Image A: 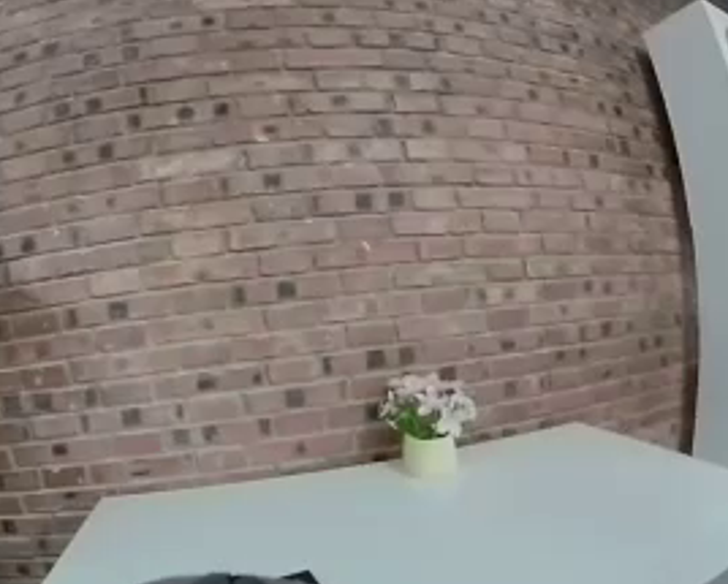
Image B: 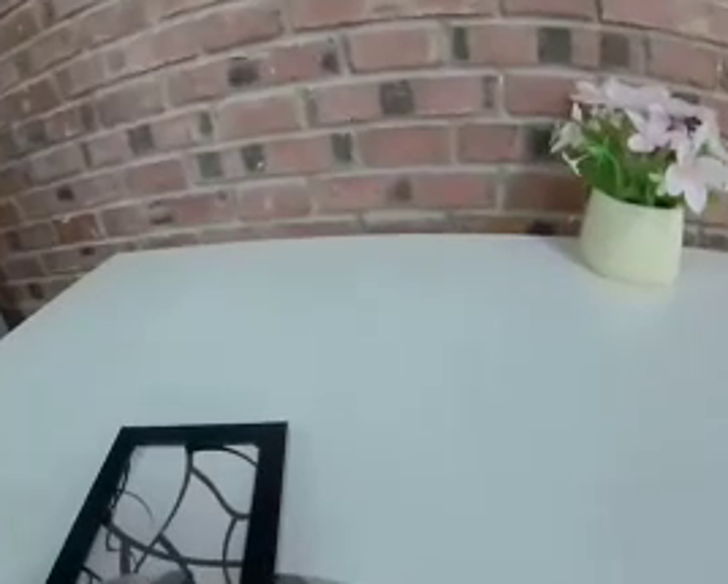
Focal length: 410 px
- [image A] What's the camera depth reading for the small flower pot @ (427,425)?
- Approx. 78.9 cm.
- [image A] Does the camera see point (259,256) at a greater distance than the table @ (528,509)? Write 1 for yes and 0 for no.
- 1
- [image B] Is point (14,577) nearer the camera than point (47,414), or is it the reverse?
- Point (14,577).
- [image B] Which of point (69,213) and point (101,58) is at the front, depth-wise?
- Point (101,58).
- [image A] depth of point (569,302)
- Approx. 111.6 cm.
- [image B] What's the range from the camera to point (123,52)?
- Approx. 48.0 cm.
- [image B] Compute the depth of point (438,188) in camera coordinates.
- Approx. 55.5 cm.
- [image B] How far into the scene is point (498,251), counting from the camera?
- Approx. 50.1 cm.
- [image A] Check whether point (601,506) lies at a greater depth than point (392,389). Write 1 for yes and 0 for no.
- 0
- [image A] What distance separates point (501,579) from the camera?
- Approx. 44.4 cm.
